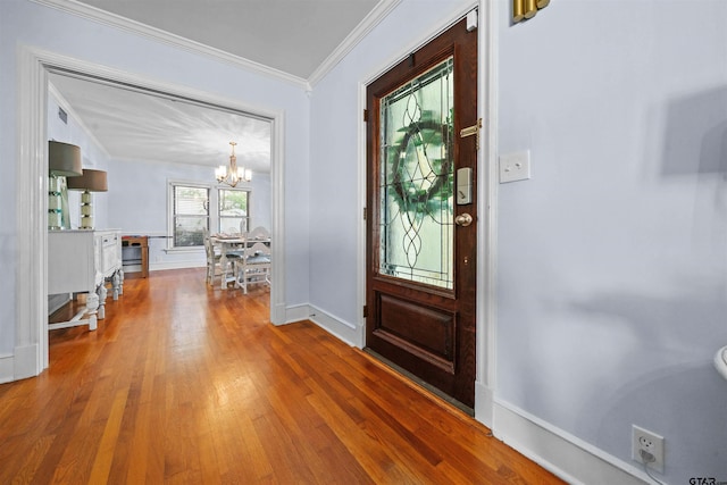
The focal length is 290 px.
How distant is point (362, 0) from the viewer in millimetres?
1962

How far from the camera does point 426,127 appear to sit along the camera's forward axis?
1760 mm

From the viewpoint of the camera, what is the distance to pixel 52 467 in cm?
113

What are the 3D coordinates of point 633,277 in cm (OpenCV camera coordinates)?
(87, 11, 94)

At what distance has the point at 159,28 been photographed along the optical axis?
222 cm

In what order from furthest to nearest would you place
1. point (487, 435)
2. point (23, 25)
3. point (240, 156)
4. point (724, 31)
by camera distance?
point (240, 156)
point (23, 25)
point (487, 435)
point (724, 31)

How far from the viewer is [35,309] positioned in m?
1.86

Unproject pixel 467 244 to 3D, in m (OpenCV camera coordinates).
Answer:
(0.53, 0.01, 1.48)

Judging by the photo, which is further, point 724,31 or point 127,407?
point 127,407

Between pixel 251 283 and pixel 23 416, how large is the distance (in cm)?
325

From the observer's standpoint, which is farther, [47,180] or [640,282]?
[47,180]

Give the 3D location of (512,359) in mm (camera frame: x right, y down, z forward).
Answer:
(654, 512, 1273)

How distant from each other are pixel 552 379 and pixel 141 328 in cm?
320

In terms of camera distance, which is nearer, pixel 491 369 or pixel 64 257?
pixel 491 369

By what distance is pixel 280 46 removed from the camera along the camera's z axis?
242 cm

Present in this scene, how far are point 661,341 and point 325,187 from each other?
2.37 metres

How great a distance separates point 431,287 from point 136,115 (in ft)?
14.8

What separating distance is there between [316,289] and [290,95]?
76.5 inches

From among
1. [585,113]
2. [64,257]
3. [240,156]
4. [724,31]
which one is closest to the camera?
[724,31]

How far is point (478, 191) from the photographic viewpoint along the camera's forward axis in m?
1.41

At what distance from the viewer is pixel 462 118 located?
149 centimetres

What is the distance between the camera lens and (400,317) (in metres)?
1.94

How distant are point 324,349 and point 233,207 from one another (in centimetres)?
606
